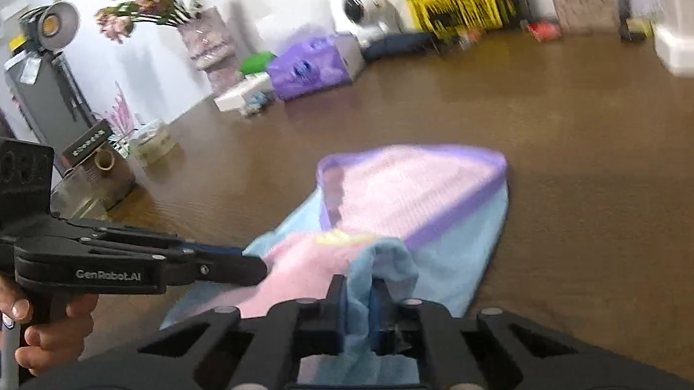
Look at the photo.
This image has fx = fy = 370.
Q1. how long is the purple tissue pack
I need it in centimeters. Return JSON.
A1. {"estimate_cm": 15.0}

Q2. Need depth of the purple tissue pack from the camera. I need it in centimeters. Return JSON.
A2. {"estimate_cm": 53.3}

